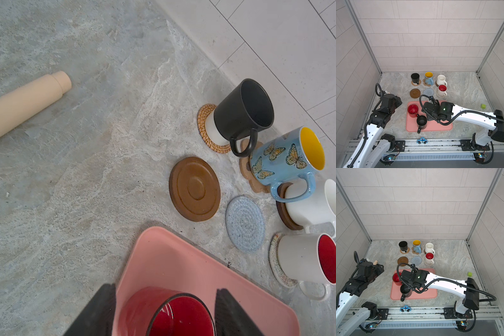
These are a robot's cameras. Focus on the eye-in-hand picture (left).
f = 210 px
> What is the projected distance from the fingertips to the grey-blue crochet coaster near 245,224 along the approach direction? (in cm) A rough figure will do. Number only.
27
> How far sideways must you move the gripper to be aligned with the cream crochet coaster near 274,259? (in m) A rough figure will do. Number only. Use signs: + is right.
0.23
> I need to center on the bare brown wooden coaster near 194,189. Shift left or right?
right
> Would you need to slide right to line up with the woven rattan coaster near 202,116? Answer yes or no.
Yes.
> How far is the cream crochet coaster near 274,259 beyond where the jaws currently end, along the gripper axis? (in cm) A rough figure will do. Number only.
26
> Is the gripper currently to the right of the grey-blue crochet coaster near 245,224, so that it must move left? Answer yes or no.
No.
